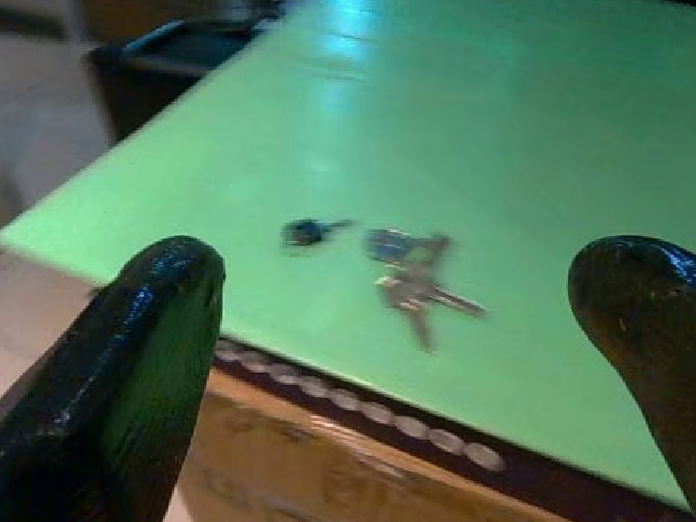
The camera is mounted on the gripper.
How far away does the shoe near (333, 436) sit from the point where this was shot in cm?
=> No shoe in view
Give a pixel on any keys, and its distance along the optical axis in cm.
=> (409, 270), 32.4 cm
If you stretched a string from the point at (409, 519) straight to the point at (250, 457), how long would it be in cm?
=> Around 10.0 cm
